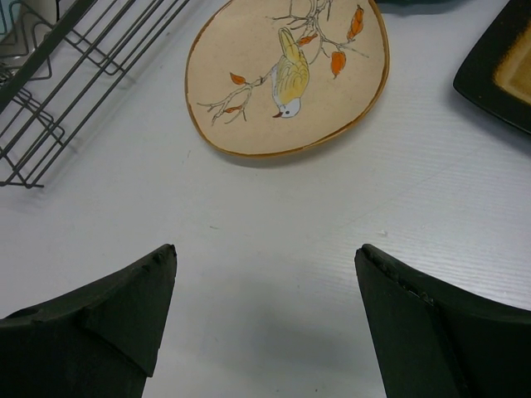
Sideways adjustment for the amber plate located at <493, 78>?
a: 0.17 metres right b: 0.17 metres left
a
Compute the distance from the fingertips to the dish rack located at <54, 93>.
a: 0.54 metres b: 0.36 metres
b
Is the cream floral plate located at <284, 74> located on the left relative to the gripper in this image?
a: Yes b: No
b
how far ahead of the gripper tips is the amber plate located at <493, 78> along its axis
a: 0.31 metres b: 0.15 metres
b
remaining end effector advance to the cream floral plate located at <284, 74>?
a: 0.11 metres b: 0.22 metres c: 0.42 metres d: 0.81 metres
b
